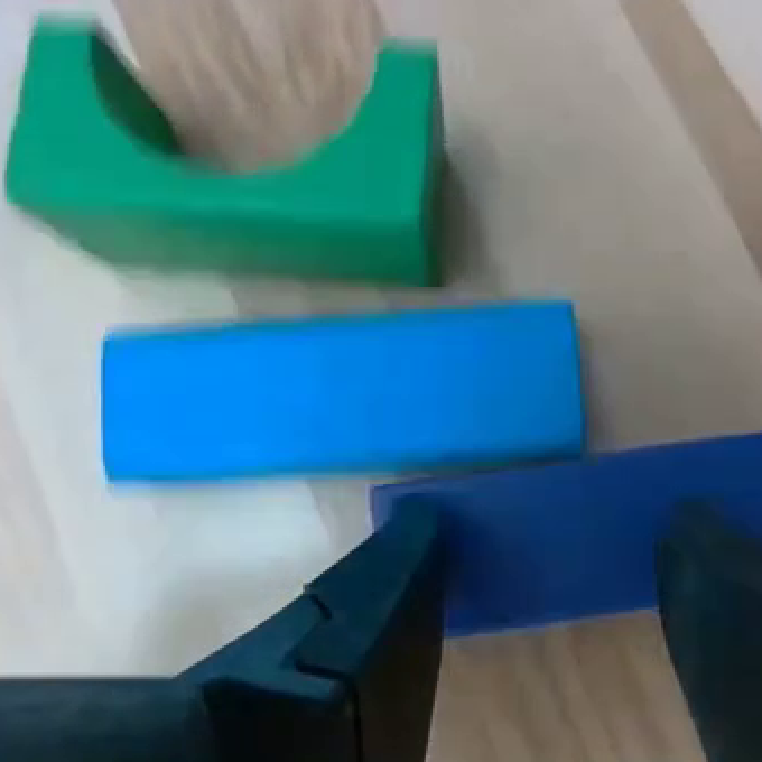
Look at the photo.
> If the green arch block seen at (x=326, y=216) and the dark blue block seen at (x=559, y=525) exchange spots in this image, where does the dark blue block seen at (x=559, y=525) sit relative to the green arch block seen at (x=326, y=216), left or right?
Left.
> To drag a selection box from the center of the green arch block seen at (x=326, y=216) to the center of the dark blue block seen at (x=559, y=525) in top-origin pixel coordinates, would the y displacement be positive or negative?
Positive.
> If the dark blue block seen at (x=559, y=525) and the green arch block seen at (x=326, y=216) are sorted by x with reverse=False, which ends up last, the green arch block seen at (x=326, y=216) or the dark blue block seen at (x=559, y=525)?
The dark blue block.
